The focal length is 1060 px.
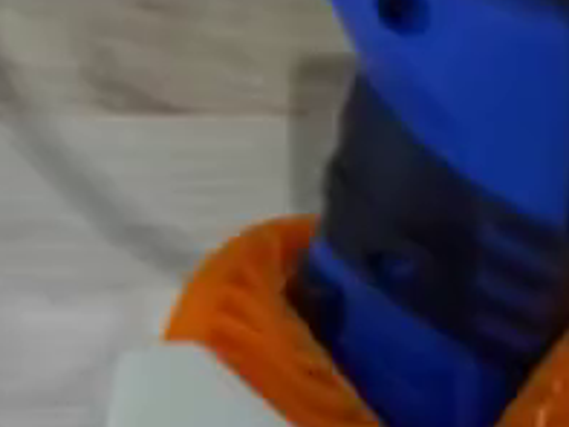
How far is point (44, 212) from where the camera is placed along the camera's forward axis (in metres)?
0.26

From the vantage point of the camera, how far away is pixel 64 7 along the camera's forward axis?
23.5cm

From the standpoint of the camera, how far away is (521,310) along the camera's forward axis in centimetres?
15.2

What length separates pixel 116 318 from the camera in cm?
26.9

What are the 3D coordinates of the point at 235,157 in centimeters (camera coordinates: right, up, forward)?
(-1.1, 1.3, 24.9)

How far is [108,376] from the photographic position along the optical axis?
276 mm

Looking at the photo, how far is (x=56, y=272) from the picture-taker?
0.866 feet

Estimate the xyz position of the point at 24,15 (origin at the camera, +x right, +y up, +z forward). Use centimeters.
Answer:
(-5.5, 4.3, 23.6)

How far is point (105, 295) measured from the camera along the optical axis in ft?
0.87

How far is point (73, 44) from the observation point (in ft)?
0.78

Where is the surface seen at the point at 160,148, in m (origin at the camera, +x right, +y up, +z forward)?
(-0.028, 0.015, 0.249)

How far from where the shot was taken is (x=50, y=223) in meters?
0.26
